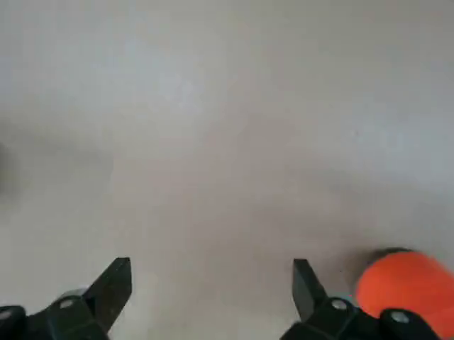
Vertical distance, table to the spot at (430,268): 7.6 cm.
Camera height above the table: 53.1 cm.
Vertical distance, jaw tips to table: 38.7 cm.
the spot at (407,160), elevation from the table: 0.0 cm.
